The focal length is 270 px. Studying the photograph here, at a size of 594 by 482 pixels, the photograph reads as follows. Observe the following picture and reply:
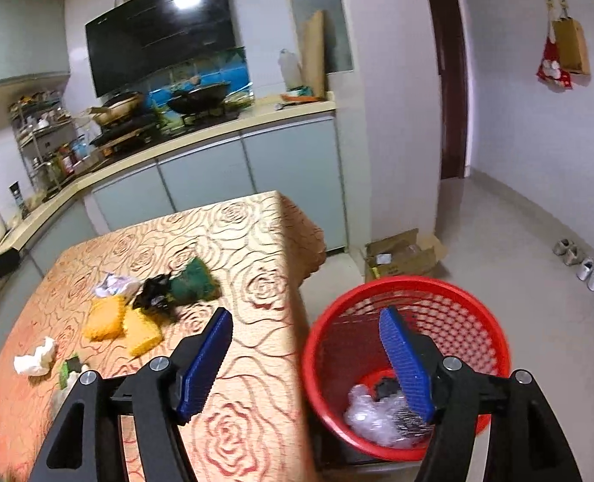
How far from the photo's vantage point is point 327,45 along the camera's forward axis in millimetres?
838

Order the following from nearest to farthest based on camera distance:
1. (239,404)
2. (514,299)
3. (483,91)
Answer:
(239,404)
(514,299)
(483,91)

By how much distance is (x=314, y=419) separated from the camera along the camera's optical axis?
7.58 inches

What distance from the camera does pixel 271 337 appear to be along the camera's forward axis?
25.6cm

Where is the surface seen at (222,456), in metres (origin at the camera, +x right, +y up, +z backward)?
(-0.063, -0.174, -0.156)

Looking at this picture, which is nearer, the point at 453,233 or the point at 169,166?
the point at 169,166

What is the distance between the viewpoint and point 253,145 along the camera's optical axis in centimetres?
99.5

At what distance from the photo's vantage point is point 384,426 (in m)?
0.249

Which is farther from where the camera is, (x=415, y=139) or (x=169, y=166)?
(x=169, y=166)

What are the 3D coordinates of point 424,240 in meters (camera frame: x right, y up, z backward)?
(0.529, 0.003, -1.014)

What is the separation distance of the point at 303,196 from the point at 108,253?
84.7 centimetres

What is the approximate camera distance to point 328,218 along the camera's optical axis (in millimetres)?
1254

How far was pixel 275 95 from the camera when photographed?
4.533ft

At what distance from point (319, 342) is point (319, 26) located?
1.088 metres

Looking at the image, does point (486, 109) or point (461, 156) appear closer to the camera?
point (486, 109)

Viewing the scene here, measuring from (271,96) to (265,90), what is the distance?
0.050 metres

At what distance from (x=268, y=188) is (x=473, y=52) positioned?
1.950 m

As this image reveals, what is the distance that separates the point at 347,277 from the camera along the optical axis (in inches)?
50.24

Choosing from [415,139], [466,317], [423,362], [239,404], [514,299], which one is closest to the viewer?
[423,362]

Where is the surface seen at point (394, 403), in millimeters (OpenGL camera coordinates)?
(120, -203, -271)

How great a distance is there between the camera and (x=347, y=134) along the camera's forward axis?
0.947m

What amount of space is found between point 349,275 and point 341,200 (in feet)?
1.210

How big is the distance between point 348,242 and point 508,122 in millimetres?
1536
